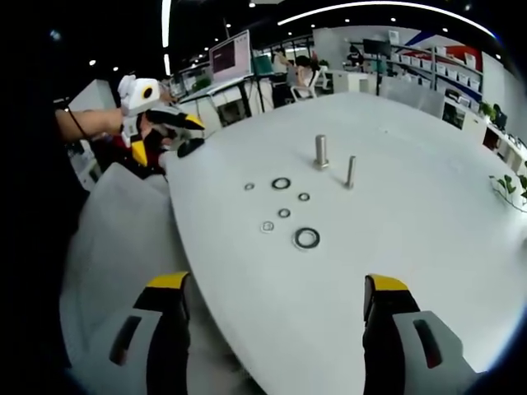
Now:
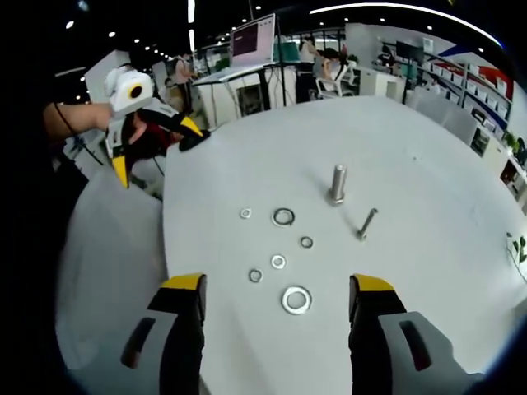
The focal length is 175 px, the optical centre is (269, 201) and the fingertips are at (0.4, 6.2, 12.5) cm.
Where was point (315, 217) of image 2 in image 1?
[307, 179]
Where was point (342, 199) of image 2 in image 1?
[328, 163]
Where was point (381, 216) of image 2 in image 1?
[362, 169]
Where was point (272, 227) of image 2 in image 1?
[273, 192]
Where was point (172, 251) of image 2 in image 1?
[187, 227]
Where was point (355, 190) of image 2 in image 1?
[338, 156]
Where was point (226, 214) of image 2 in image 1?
[232, 190]
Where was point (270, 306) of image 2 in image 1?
[284, 246]
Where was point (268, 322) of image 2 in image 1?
[286, 260]
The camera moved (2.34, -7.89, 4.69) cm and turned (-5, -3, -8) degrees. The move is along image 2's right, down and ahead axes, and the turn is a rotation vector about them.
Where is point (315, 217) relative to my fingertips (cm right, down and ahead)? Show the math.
In image 1: (307, 179)
Lens distortion: small
Without the rotation = (307, 179) rotated by (5, 3, 8) degrees = (321, 169)
Parallax in y = 169 - 217 = -48 px
Pixels from centre = 169 - 201 = -32 px
Depth = (focal length × move down - pixels from centre × move ahead) / parallax = (175 × (-7.89) - (-32) × 4.69) / (-48) = (-1380.75 - (-150.08)) / (-48) = -1230.67 / (-48) = 25.6 cm
Right of the camera ≈ 7.0 cm
Down from the camera ≈ 2.4 cm
From the fingertips = (right, down, depth) - fingertips = (7.0, 2.4, 25.6) - (0.4, 6.2, 12.5) = (6.6, -3.8, 13.1) cm
Between the fingers? no
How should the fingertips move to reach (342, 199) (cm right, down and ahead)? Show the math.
In image 1: (328, 163)
Lens distortion: small
Without the rotation = (328, 163) rotated by (5, 3, 8) degrees = (346, 155)
Parallax in y = 155 - 199 = -44 px
Pixels from centre = 155 - 201 = -46 px
Depth = (focal length × move down - pixels from centre × move ahead) / parallax = (175 × (-7.89) - (-46) × 4.69) / (-44) = (-1380.75 - (-215.74)) / (-44) = -1165.01 / (-44) = 26.5 cm
Right of the camera ≈ 11.8 cm
Down from the camera ≈ -0.3 cm
From the fingertips = (right, down, depth) - fingertips = (11.8, -0.3, 26.5) - (0.4, 6.2, 12.5) = (11.4, -6.5, 14.0) cm
Between the fingers? no
